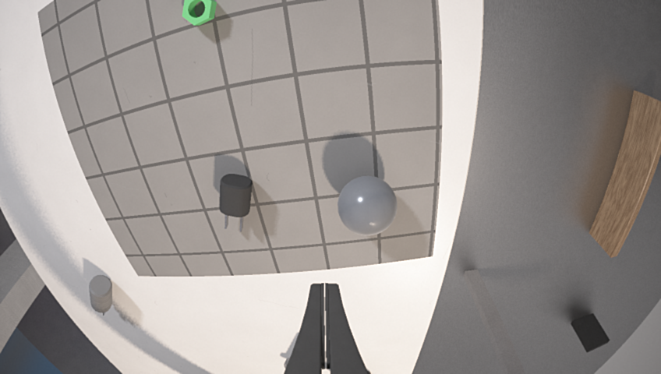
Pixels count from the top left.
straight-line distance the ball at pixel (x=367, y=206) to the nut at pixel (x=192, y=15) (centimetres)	17.1
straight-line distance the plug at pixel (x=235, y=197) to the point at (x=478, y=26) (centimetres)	21.2
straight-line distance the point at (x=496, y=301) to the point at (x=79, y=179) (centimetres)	204.1
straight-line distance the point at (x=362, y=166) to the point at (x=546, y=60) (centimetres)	119.8
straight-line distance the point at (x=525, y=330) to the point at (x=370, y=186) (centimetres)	254.1
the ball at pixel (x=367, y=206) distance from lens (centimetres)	19.4
